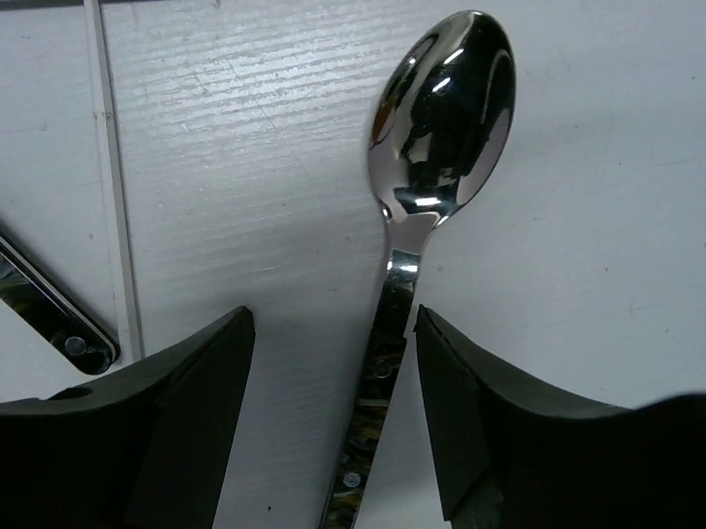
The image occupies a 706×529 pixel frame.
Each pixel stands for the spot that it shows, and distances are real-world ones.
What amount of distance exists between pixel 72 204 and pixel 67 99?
0.031 m

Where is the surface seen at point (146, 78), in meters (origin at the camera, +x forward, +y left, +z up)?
(0.130, 0.063, 0.058)

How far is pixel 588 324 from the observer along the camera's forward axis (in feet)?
0.545

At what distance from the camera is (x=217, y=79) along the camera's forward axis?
0.132m

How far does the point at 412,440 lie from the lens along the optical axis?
0.169m

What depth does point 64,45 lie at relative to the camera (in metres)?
0.125

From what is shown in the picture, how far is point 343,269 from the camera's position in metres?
0.150

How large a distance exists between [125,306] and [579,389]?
0.570 ft

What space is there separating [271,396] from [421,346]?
59 mm

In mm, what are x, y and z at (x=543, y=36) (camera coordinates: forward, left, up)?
(141, -62, 77)

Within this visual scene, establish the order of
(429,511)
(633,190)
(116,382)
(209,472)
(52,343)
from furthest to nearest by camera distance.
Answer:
(429,511) > (633,190) > (52,343) > (209,472) > (116,382)

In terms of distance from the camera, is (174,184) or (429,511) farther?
(429,511)

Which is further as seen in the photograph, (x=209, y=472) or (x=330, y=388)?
(x=330, y=388)

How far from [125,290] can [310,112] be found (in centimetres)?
8.4

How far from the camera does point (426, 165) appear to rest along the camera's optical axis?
0.436ft

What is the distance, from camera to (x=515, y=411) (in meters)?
0.064

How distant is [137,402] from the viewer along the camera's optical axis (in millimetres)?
70
